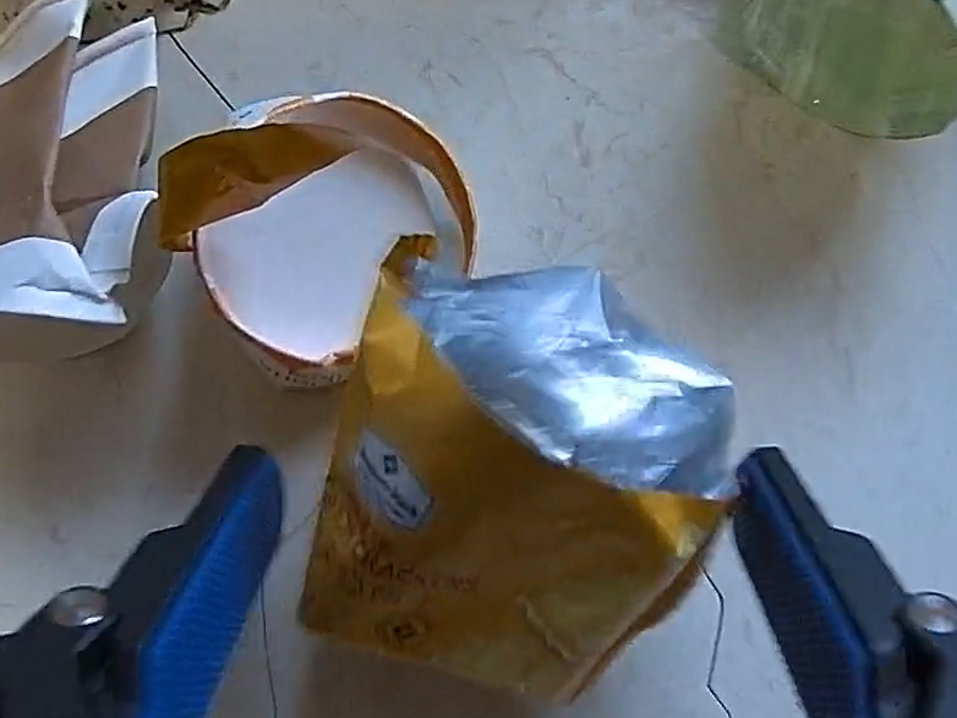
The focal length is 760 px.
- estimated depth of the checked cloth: Not in view
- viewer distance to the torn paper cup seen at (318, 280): 12.7 cm
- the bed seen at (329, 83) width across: Bed not visible
